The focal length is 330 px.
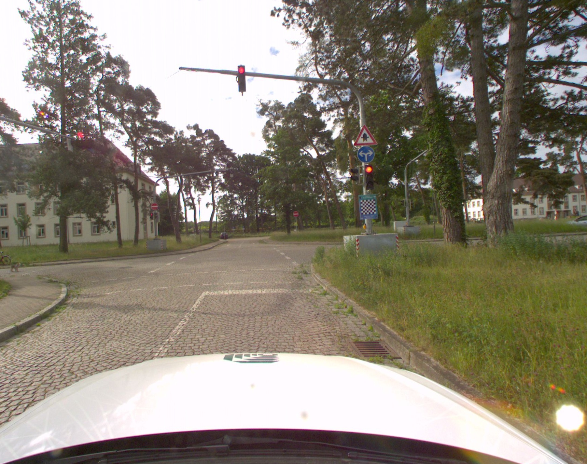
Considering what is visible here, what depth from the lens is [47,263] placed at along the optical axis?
20289 millimetres

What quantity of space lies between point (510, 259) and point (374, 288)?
3665mm

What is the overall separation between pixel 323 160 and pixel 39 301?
121ft

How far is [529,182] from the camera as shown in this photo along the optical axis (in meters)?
34.5

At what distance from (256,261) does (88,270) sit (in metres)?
8.56

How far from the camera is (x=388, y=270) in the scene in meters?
7.92

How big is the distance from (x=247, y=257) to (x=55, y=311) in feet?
38.2

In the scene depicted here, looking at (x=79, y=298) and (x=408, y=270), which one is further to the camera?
(x=79, y=298)

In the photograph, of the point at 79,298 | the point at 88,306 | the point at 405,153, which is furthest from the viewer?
the point at 405,153

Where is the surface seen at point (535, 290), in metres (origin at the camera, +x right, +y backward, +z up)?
(3.70, -5.81, -0.91)

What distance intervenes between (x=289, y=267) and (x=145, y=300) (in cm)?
638

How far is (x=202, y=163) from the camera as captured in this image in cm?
3242

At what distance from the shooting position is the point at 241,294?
7804 mm

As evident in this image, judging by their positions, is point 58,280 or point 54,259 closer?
point 58,280

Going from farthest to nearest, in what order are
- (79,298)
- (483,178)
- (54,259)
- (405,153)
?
(405,153) → (54,259) → (483,178) → (79,298)

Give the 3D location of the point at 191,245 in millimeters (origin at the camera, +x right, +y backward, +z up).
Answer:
(-11017, -33885, -1390)

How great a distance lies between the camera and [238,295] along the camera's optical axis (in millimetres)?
7528

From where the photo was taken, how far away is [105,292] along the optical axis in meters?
9.14

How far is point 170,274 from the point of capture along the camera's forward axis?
11.9m

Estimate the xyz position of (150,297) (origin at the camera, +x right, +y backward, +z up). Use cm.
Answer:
(-350, -764, -158)

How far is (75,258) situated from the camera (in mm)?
21933

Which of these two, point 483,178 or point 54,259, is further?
point 54,259

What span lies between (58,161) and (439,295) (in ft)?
105
